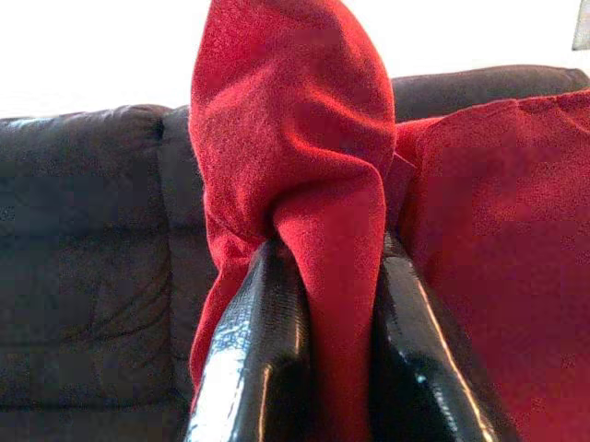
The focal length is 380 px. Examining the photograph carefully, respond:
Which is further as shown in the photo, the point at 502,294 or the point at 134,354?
the point at 134,354

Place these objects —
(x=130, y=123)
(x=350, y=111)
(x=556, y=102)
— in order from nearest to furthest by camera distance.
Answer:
1. (x=350, y=111)
2. (x=556, y=102)
3. (x=130, y=123)

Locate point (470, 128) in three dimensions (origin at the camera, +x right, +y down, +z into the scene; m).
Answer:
(0.045, -0.024, 0.098)

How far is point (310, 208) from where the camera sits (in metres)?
0.070

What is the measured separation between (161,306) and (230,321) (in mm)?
580

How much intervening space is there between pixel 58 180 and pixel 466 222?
0.635 meters

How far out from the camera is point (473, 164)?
3.83 inches

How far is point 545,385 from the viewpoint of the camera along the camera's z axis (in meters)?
0.083

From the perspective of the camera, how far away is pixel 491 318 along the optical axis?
89 mm

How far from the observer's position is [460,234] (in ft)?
0.310

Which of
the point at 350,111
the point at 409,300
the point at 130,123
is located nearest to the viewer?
the point at 409,300

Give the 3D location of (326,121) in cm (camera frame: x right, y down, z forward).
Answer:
(0.6, -2.0, 7.7)

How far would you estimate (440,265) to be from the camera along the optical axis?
9.3cm

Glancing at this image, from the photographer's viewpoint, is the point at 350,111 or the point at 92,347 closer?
the point at 350,111

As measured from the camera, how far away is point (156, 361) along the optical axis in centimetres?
59.7

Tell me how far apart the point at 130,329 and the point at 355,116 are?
0.624 m

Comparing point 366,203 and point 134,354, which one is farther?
point 134,354

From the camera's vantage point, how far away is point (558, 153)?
10.0 centimetres

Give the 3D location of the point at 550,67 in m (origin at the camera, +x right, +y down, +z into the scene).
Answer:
(0.348, -0.211, 0.516)

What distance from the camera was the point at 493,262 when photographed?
9.2 centimetres

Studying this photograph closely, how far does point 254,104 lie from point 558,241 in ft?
0.260

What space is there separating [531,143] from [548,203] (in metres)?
0.017

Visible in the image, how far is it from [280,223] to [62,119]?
0.664 meters
